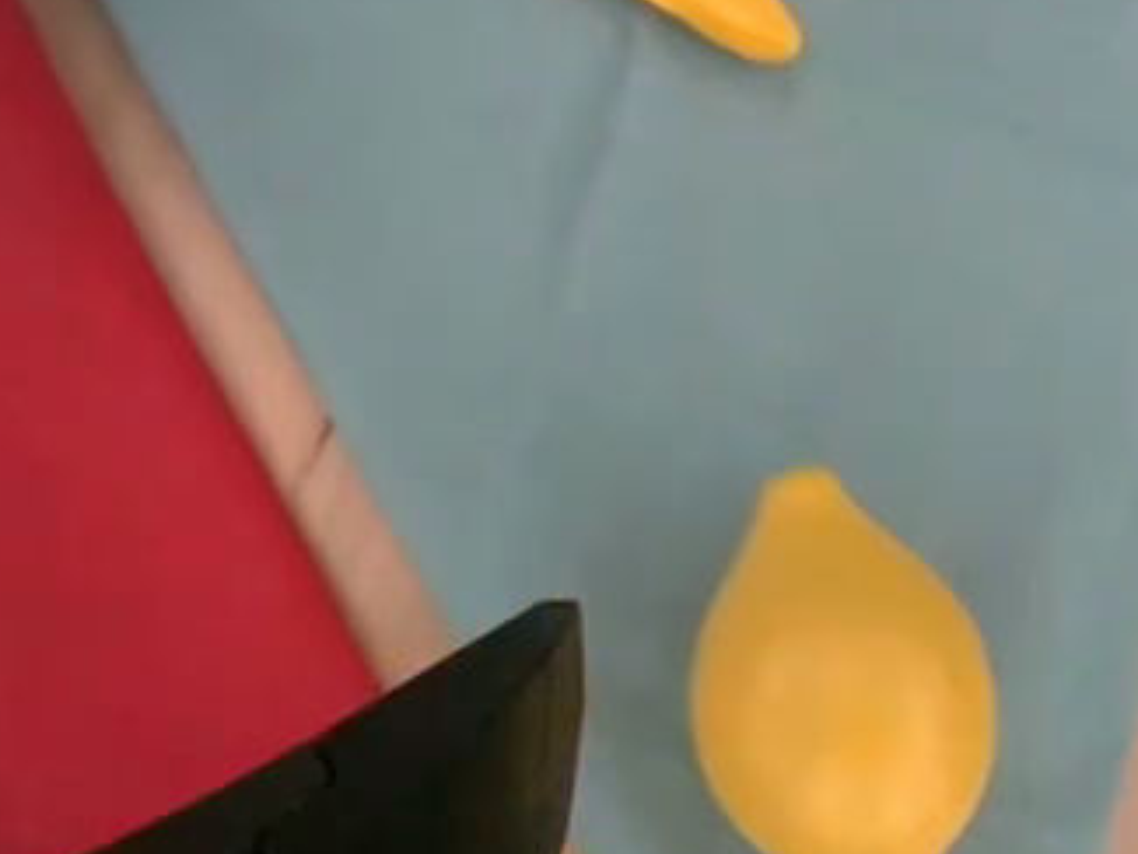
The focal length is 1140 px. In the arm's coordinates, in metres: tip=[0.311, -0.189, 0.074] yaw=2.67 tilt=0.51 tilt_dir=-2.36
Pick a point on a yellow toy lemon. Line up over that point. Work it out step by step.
Yellow toy lemon: at (842, 684)
Going straight down, the gripper lands at: (755, 636)
Error right in the image ≈ 0.011 m
Error up in the image ≈ -0.007 m
Image right, in the arm's axes = (cos(yaw), sin(yaw)) = (cos(2.67), sin(2.67)) = (-0.891, 0.454)
Image up, in the arm's axes = (-sin(yaw), cos(yaw)) = (-0.454, -0.891)
Move = error right * image right + error up * image up = 0.011 * (-0.891, 0.454) + (-0.007) * (-0.454, -0.891) = (-0.007, 0.011) m
Goal = tip + move = (0.311, -0.189) + (-0.007, 0.011) = (0.304, -0.178) m
Length of the move = sqrt((-0.007)^2 + 0.011^2) = 0.013 m
Lined up to begin with (within 0.02 m)? 0.013 < 0.02, so yes
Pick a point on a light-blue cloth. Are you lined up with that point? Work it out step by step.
Light-blue cloth: at (653, 267)
Going straight down, the gripper lands at: (755, 636)
Error right in the image ≈ -0.012 m
Error up in the image ≈ 0.058 m
Image right, in the arm's axes = (cos(yaw), sin(yaw)) = (cos(2.67), sin(2.67)) = (-0.891, 0.454)
Image up, in the arm's axes = (-sin(yaw), cos(yaw)) = (-0.454, -0.891)
Move = error right * image right + error up * image up = -0.012 * (-0.891, 0.454) + 0.058 * (-0.454, -0.891) = (-0.016, -0.057) m
Goal = tip + move = (0.311, -0.189) + (-0.016, -0.057) = (0.295, -0.246) m
Length of the move = sqrt((-0.016)^2 + (-0.057)^2) = 0.059 m
Lined up (within 0.02 m)? 0.059 >= 0.02, so no
